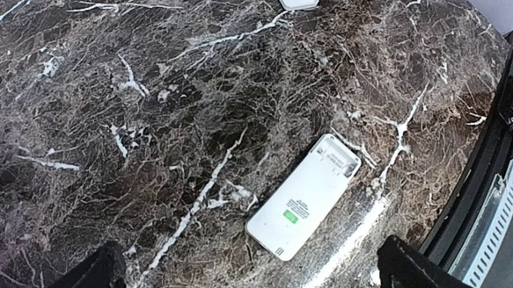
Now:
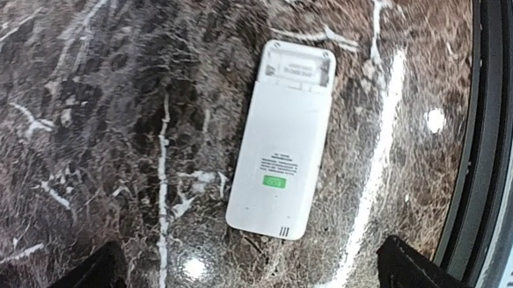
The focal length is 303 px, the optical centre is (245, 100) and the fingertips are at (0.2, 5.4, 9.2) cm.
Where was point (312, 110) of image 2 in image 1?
[334, 187]
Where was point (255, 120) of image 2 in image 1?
[298, 174]
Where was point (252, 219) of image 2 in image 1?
[264, 233]
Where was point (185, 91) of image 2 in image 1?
[259, 132]
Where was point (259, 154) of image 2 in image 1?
[290, 195]
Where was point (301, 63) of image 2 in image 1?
[338, 157]
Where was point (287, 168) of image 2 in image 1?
[302, 212]
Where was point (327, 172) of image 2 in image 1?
[320, 230]
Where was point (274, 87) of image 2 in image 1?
[318, 161]
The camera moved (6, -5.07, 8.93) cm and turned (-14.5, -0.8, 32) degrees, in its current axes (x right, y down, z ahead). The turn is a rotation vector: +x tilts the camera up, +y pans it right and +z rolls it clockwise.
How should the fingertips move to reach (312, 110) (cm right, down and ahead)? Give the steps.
Same point in image 1: (334, 187)
Lens distortion: small
With the camera's turn undone = (334, 187) rotated by (14.5, 0.8, -32) degrees = (348, 52)
Parallax in y = 52 − 110 = -58 px
Pixels from centre = 52 − 100 = -48 px
Depth = (focal length × move down − pixels from centre × move ahead) / parallax = (303 × (-5.07) − (-48) × 8.93) / (-58) = (-1536.21 − (-428.64)) / (-58) = -1107.57 / (-58) = 19.1 cm
Right of the camera = (x − centre x) × depth / focal length = (312 − 245) × 19.1 / 303 = 4.2 cm
Down from the camera = (y − centre y) × depth / focal length = (110 − 100) × 19.1 / 303 = 0.6 cm
From the fingertips = (right, down, depth) − fingertips = (4.2, 0.6, 19.1) − (0.2, 5.4, 9.2) = (4.0, -4.8, 9.9) cm
Is that point where the fingertips would close? no
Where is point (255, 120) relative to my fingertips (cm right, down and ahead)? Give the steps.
Same point in image 1: (298, 174)
Lens distortion: small
With the camera's turn undone = (298, 174) rotated by (14.5, 0.8, -32) degrees = (311, 60)
Parallax in y = 60 − 120 = -60 px
Pixels from centre = 60 − 100 = -40 px
Depth = (focal length × move down − pixels from centre × move ahead) / parallax = (303 × (-5.07) − (-40) × 8.93) / (-60) = (-1536.21 − (-357.2)) / (-60) = -1179.01 / (-60) = 19.7 cm
Right of the camera = (x − centre x) × depth / focal length = (255 − 245) × 19.7 / 303 = 0.7 cm
Down from the camera = (y − centre y) × depth / focal length = (120 − 100) × 19.7 / 303 = 1.3 cm
From the fingertips = (right, down, depth) − fingertips = (0.7, 1.3, 19.7) − (0.2, 5.4, 9.2) = (0.5, -4.1, 10.5) cm
Is that point where the fingertips would close? no
